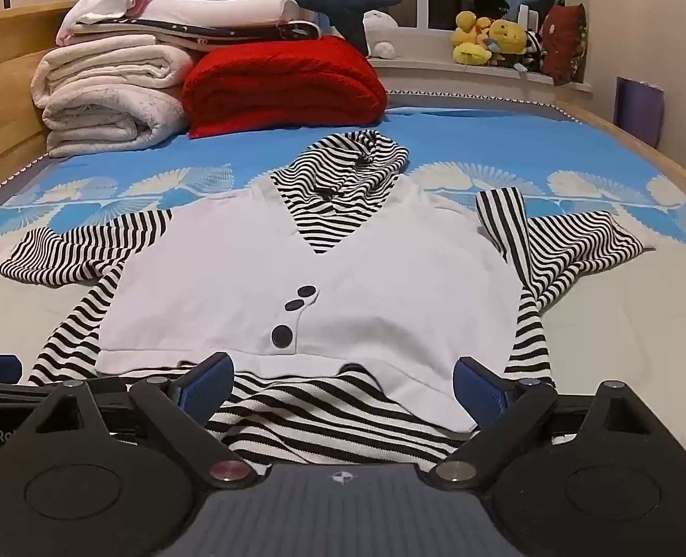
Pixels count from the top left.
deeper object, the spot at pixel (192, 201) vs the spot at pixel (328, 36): the spot at pixel (328, 36)
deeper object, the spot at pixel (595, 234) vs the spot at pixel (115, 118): the spot at pixel (115, 118)
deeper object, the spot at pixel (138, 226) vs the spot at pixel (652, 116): the spot at pixel (652, 116)
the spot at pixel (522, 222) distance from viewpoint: 0.447m
